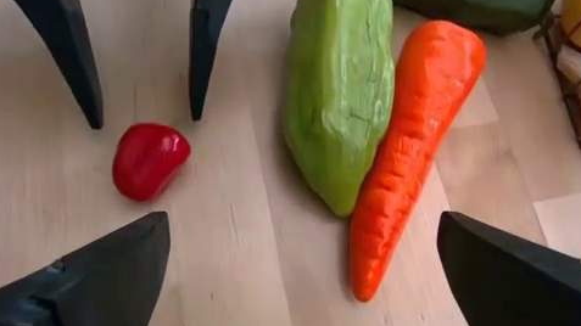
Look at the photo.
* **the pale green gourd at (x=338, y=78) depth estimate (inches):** 6.8
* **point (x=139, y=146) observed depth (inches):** 6.8
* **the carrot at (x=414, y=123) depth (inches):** 7.3
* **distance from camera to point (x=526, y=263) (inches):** 3.1
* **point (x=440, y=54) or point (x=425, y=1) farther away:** point (x=425, y=1)
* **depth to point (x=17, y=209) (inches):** 6.8
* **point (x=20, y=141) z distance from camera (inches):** 7.2
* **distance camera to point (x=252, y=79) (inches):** 8.5
